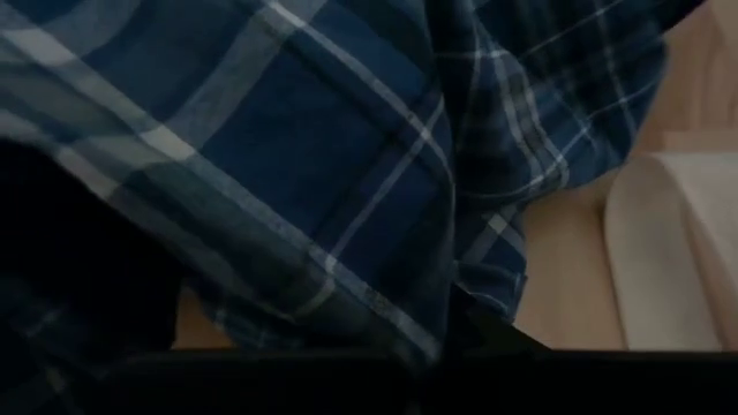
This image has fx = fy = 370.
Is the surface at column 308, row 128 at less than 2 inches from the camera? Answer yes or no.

No.

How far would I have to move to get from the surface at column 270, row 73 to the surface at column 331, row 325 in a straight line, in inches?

1.8 inches.

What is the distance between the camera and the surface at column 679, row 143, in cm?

18.9 centimetres.

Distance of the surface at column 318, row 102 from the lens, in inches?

2.7 inches.

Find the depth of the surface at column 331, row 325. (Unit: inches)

2.5 inches.

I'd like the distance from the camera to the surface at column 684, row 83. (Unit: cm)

20.1 centimetres.

